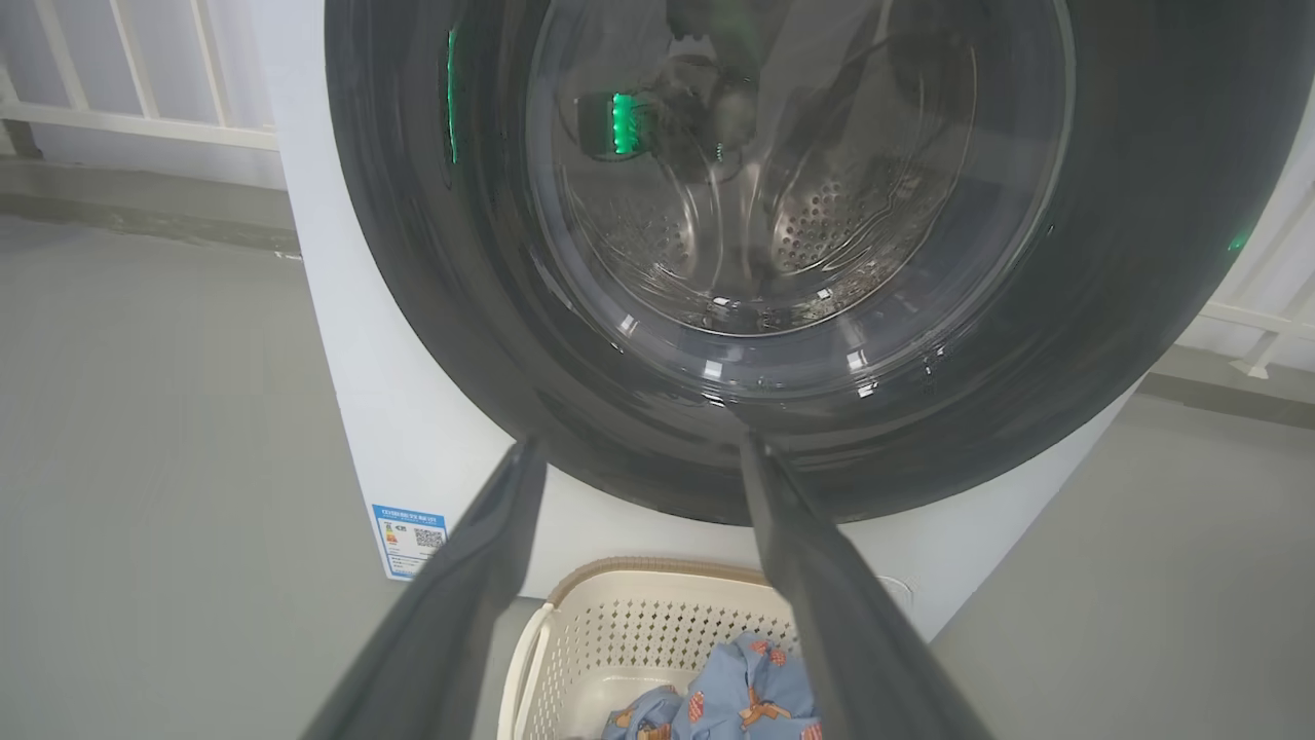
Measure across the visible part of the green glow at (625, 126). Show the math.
Physical span ≈ 3.2 cm
Edge pixels: (625, 95), (625, 153)
Span in pixels = 153 - 95 = 58 px
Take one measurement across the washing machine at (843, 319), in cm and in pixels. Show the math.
Physical span ≈ 52.3 cm
Edge pixels: (318, 319), (1190, 319)
Span in pixels = 1190 - 318 = 872 px
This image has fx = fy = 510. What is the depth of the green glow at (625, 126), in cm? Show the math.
Depth = focal length × physical span / span in pixels = 510 × 3.2 / 58 = 28.1 cm
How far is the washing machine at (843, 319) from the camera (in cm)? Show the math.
Depth = focal length × physical span / span in pixels = 510 × 52.3 / 872 = 30.6 cm
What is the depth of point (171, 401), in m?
0.690
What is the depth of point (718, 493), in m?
0.362
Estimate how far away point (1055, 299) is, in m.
0.277
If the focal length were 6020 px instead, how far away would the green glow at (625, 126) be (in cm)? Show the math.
Depth = focal length × physical span / span in pixels = 6020 × 3.2 / 58 = 332.1 cm
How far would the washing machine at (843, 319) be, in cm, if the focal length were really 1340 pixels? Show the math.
Depth = focal length × physical span / span in pixels = 1340 × 52.3 / 872 = 80.4 cm
